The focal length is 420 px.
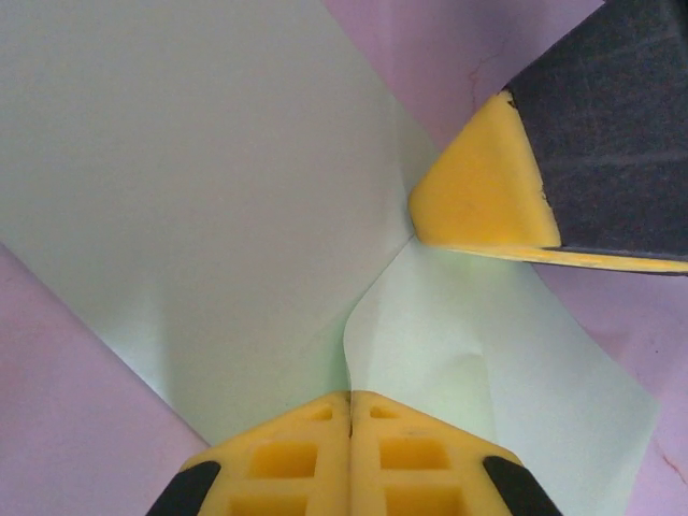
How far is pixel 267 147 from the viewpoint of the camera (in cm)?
10.4

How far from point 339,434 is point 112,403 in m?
0.043

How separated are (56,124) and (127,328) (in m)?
0.044

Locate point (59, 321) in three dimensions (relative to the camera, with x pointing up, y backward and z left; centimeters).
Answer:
(-1.2, -7.8, 5.3)

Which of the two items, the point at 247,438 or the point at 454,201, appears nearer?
the point at 247,438

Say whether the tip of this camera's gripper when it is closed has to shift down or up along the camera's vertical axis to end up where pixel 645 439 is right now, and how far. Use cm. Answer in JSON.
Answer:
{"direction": "down", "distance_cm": 2.5}

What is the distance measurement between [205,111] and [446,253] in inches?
2.87

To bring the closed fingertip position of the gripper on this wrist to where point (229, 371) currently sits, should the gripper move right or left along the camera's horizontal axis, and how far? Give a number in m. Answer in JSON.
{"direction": "left", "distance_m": 0.026}

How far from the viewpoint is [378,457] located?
0.065 m

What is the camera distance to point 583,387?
0.430 feet

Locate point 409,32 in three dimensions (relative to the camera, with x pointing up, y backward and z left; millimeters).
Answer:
(72, -134, -21)

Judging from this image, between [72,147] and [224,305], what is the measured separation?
4.4 centimetres

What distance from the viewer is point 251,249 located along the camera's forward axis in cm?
9.6

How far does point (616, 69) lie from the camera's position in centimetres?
7.8

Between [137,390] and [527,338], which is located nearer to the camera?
[137,390]

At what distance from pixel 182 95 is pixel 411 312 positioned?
77 mm

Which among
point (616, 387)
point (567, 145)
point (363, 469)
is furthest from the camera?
point (616, 387)

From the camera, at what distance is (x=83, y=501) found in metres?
0.073

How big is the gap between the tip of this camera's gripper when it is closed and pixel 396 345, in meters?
0.021

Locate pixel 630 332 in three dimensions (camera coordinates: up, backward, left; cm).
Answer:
(-2.6, -14.7, -10.0)

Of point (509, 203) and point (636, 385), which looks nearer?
point (509, 203)

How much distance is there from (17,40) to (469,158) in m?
0.097

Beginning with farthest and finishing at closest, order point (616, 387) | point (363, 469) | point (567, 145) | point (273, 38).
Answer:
point (616, 387), point (273, 38), point (567, 145), point (363, 469)

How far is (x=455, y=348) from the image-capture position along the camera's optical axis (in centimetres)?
11.4

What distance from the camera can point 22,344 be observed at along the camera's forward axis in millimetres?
75

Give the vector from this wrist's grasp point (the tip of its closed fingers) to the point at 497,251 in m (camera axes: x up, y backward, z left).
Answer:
(0.036, -0.001, -0.033)

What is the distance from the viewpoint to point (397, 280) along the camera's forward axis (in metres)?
0.111
